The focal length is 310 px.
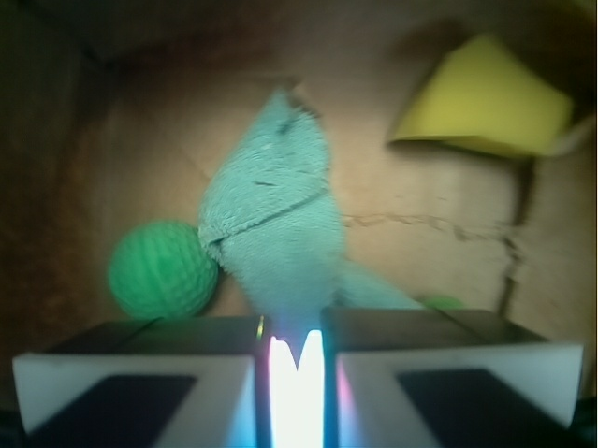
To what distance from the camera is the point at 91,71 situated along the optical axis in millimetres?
122

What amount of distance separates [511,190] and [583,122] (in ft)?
0.134

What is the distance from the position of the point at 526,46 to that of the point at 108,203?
20.5cm

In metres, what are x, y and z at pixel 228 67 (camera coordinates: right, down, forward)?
(-0.031, -0.070, 0.136)

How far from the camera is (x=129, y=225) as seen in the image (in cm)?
14.2

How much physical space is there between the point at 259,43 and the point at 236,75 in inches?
0.67

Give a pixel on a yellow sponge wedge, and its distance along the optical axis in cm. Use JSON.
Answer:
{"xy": [485, 96], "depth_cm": 11.5}

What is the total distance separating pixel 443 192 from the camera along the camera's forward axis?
5.76 inches

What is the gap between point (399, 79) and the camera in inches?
5.46

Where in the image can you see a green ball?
[160,270]

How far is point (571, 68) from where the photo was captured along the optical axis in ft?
0.441

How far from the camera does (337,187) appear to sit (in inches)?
5.71

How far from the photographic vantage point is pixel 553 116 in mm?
117

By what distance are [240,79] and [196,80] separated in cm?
2.0

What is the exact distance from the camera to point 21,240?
113 mm

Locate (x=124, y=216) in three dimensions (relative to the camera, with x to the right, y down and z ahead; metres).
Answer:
(-0.083, -0.004, 0.142)

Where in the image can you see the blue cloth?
(276, 218)
